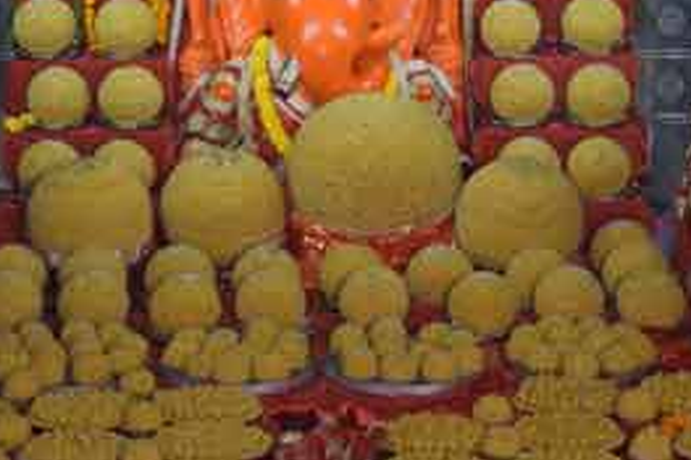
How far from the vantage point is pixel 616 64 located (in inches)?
355

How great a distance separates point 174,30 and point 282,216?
806 millimetres

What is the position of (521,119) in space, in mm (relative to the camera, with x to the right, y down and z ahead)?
(653, -409, 9035)

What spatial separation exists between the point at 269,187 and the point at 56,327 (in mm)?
919

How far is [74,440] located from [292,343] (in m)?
0.96

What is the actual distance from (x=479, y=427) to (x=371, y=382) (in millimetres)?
567

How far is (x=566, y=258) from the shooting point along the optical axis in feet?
29.4

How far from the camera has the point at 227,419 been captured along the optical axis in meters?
7.85

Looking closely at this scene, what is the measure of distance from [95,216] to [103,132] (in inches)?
15.6

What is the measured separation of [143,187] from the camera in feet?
29.1

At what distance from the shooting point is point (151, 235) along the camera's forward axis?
896 centimetres

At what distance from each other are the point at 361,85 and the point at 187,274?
39.9 inches

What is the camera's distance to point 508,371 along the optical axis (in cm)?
838

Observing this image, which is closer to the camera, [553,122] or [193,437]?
[193,437]

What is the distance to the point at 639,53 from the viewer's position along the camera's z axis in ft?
30.1

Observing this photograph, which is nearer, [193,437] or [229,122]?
[193,437]

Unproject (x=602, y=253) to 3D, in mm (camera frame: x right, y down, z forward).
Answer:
(943, 86, 8942)

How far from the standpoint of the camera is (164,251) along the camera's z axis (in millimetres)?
8783

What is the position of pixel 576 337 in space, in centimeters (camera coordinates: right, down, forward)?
(79, 37, 837)

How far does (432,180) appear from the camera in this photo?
883 cm
